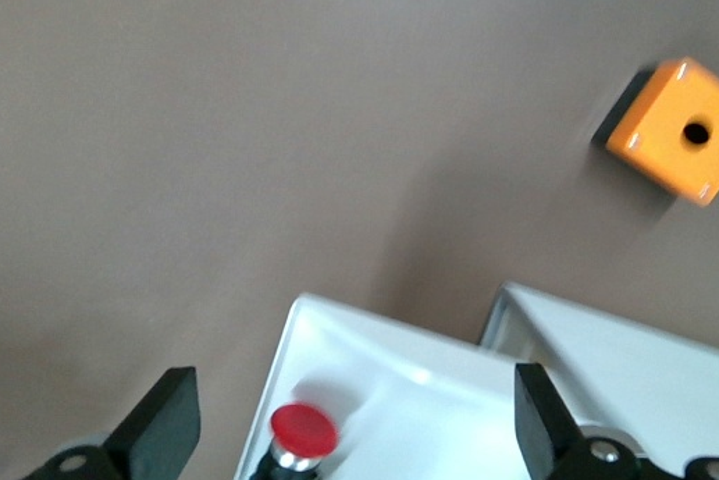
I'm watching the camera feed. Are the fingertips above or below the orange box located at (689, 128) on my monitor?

below

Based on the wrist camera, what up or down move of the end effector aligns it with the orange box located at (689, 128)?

70 mm up

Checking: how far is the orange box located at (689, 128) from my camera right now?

approximately 382 mm

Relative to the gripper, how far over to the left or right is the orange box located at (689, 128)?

226 mm to the right

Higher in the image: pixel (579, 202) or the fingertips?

pixel (579, 202)

